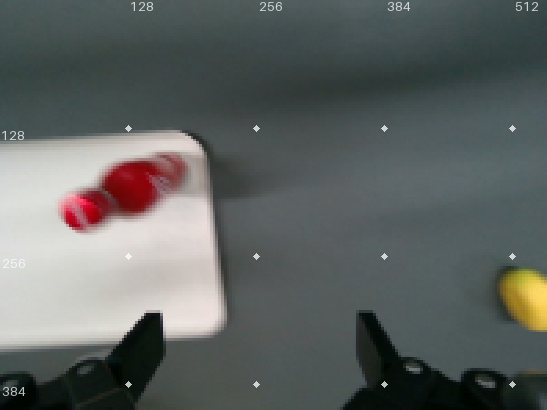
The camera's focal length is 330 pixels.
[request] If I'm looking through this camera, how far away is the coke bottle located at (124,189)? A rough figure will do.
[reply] About 10 inches
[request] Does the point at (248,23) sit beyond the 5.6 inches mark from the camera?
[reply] Yep
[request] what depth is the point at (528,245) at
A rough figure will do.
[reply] About 17 inches
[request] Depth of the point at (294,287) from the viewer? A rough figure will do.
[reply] About 17 inches
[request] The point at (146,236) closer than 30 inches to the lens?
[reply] Yep
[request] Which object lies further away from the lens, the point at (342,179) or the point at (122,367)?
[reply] The point at (342,179)
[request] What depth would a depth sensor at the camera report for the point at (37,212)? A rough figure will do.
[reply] About 15 inches
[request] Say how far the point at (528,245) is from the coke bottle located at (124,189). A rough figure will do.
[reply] About 19 inches
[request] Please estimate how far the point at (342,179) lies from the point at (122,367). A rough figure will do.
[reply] About 13 inches
